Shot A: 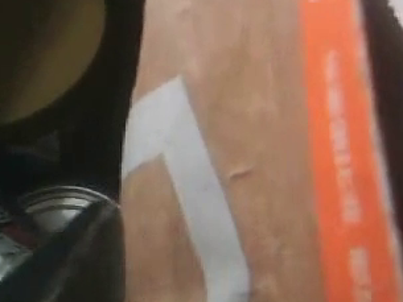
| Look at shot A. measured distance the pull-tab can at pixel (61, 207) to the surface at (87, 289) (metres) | 0.186 |
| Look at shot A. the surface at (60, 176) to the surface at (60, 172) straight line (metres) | 0.002 |
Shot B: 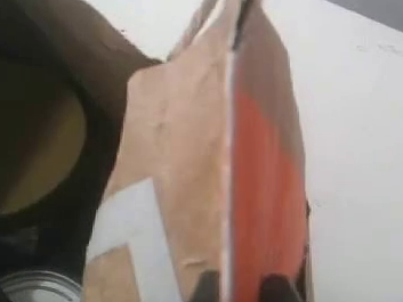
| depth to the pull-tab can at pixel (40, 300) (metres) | 0.292 |
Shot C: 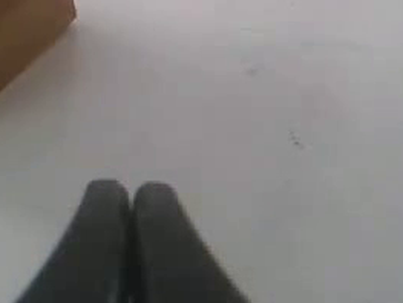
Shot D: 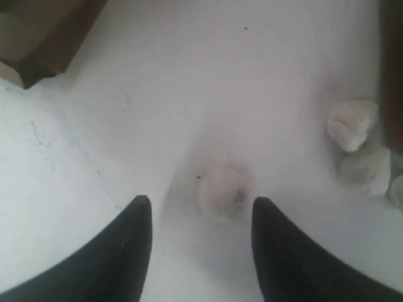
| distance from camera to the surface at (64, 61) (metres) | 0.131 |
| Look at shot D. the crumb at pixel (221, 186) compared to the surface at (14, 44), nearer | surface at (14, 44) |
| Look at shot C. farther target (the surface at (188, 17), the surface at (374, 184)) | surface at (188, 17) |
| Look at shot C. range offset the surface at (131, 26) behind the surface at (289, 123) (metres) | 0.075 |
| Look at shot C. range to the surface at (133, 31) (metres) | 0.510 |
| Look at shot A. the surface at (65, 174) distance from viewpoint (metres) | 0.287 |
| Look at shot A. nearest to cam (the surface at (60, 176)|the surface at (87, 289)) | surface at (87, 289) |
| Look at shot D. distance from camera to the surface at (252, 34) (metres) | 0.134 |
